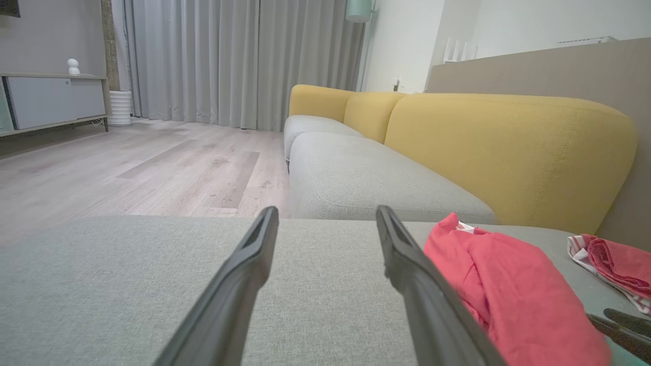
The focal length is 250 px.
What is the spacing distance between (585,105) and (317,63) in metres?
3.09

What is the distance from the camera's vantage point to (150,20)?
2.75 m

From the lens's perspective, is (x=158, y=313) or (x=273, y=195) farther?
(x=273, y=195)

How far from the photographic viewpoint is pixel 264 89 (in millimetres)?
3227

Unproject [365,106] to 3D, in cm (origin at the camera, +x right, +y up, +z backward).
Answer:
(32.3, 71.6, -201.2)

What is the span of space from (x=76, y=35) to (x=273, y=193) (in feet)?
8.24

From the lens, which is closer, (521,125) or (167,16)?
(521,125)

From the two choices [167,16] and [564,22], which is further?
[167,16]

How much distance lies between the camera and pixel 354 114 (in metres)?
2.27

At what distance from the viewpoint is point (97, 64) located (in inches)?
92.71

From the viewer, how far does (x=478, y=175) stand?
0.84 meters

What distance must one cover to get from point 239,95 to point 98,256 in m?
3.35

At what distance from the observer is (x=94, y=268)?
0.25 m

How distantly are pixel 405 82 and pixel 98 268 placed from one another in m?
2.24

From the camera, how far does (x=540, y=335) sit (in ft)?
0.62

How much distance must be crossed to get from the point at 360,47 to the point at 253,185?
106.64 inches

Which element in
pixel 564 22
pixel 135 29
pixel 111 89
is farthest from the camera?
pixel 135 29

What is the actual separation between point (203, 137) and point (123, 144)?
0.72 m

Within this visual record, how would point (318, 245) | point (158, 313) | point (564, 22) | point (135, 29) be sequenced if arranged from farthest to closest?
1. point (135, 29)
2. point (564, 22)
3. point (318, 245)
4. point (158, 313)

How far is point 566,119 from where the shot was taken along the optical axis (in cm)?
61.5

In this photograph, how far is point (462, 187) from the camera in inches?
35.84

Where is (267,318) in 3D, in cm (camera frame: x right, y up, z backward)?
(-5.2, -11.0, -21.9)

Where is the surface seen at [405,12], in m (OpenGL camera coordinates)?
(0.686, 1.576, -2.097)
